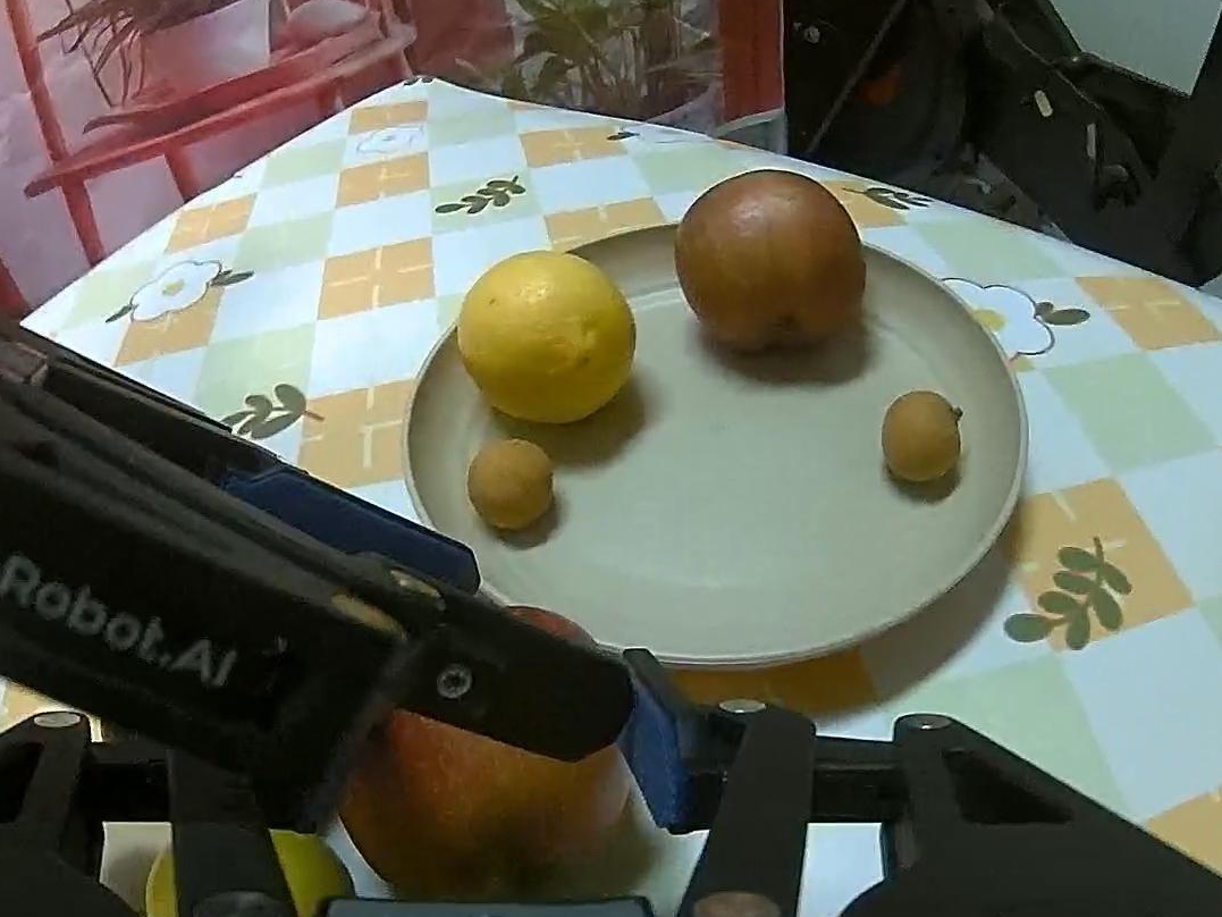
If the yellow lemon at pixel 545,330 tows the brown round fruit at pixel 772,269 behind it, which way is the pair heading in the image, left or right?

Left

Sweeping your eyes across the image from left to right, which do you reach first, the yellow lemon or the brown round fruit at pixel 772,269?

The yellow lemon

